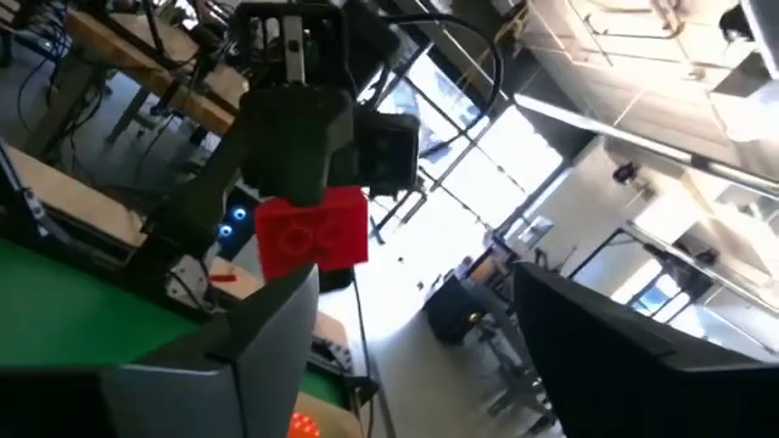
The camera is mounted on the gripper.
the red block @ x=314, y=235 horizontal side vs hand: left
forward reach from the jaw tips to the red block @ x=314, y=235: 2.2 in
